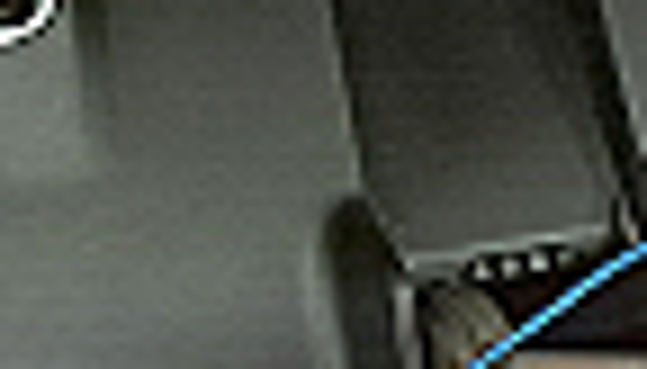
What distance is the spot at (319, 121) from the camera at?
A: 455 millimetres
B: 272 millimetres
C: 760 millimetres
A
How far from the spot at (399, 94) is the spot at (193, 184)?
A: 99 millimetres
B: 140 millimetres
B
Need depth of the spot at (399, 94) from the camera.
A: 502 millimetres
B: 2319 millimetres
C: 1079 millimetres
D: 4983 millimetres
A
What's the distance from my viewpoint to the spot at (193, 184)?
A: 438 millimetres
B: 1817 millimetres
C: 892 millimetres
A
